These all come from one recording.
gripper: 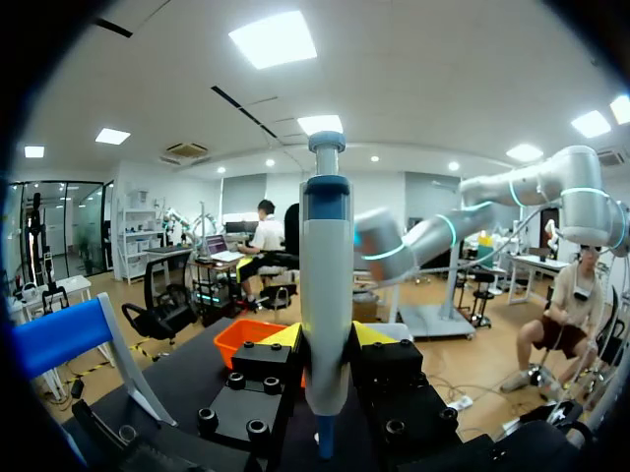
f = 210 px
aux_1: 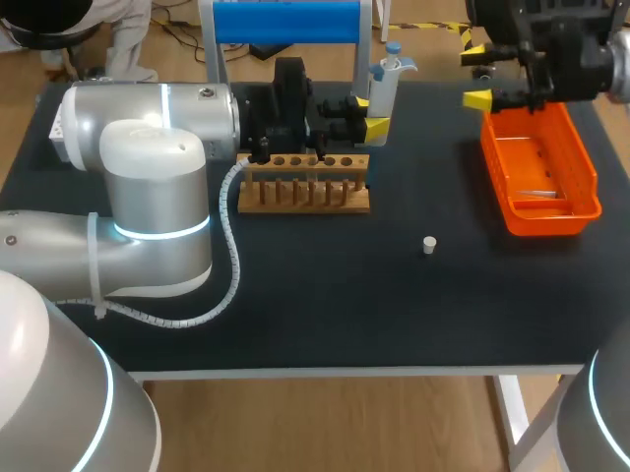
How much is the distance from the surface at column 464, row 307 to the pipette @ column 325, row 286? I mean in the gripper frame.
3.20 metres
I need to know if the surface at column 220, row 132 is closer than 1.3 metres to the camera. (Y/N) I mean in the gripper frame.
N
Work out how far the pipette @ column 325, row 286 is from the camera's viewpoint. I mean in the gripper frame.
0.10 metres
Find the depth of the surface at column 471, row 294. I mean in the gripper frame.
2.95 metres
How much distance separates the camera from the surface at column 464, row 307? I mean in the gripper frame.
2.44 metres
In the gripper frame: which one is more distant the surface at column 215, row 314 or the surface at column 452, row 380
the surface at column 215, row 314
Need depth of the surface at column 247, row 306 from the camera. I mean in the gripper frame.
2.51 metres
